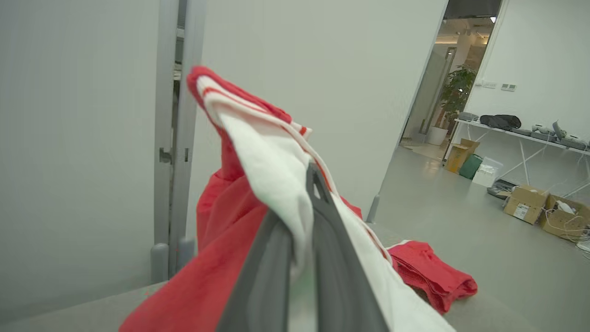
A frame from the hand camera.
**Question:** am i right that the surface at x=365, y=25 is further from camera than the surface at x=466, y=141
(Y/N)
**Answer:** N

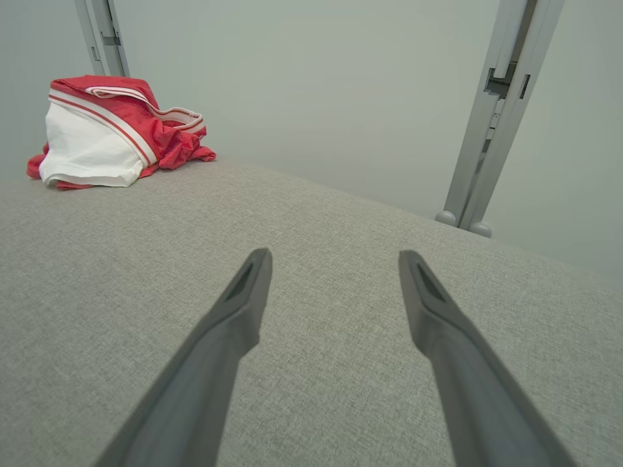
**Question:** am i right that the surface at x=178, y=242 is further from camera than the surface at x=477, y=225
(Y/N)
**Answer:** N

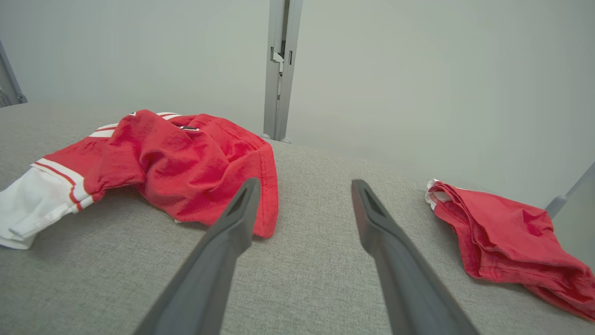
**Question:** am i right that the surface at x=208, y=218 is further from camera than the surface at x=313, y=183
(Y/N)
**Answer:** N

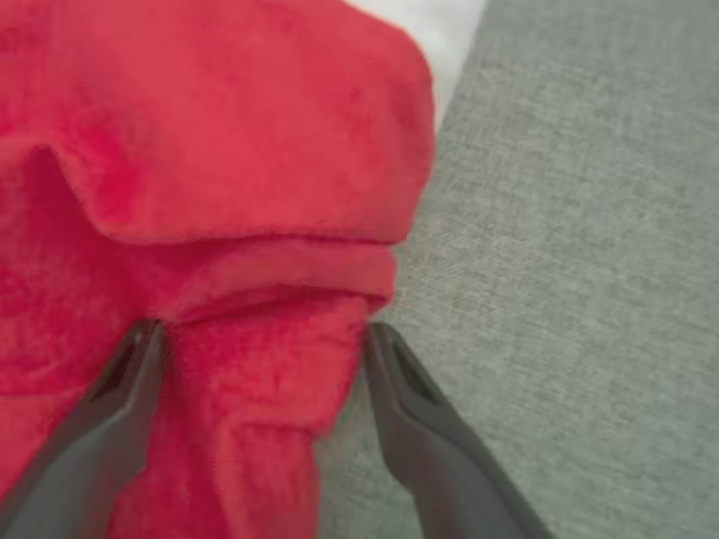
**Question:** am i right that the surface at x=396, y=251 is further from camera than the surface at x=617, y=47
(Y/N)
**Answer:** N

